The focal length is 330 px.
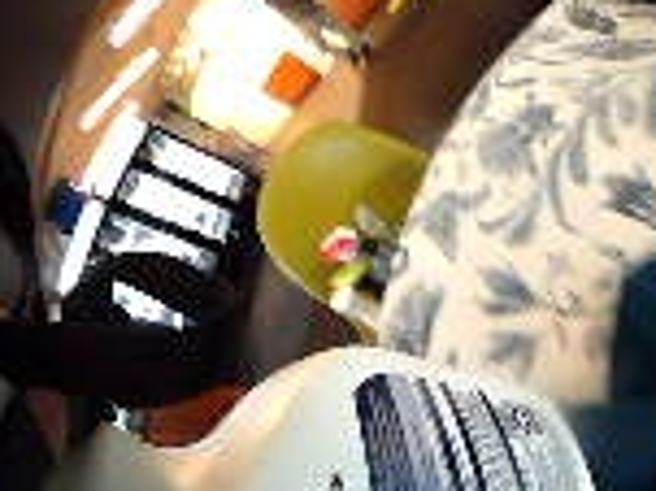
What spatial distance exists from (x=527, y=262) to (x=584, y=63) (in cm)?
21.7

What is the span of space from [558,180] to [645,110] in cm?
9.1

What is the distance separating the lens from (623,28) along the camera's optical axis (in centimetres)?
19.3

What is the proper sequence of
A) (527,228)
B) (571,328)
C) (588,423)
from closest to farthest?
(588,423), (571,328), (527,228)

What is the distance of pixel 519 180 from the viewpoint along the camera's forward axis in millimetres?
247

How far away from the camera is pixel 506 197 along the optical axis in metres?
0.253

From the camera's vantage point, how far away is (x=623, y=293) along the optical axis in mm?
127

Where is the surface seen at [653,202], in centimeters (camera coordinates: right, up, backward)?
(19.4, 3.3, -13.4)

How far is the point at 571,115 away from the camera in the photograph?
0.221 metres

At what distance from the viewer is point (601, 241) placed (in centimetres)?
16.0

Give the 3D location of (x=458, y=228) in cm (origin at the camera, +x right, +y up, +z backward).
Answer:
(12.0, 1.8, -29.2)

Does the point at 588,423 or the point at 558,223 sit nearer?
the point at 588,423

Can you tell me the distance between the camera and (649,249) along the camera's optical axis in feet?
0.421

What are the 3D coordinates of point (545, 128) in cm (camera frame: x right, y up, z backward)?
(18.5, 11.3, -24.2)

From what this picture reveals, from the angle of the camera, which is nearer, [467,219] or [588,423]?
[588,423]

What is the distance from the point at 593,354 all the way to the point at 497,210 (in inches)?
6.00

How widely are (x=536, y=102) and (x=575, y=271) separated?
19.3 centimetres

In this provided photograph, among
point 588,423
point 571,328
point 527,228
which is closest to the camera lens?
point 588,423

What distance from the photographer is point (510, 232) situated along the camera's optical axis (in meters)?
0.234

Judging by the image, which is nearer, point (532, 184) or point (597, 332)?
point (597, 332)

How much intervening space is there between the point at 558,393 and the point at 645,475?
0.078m

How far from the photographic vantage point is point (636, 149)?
155 mm

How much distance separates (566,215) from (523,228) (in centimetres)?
3.8
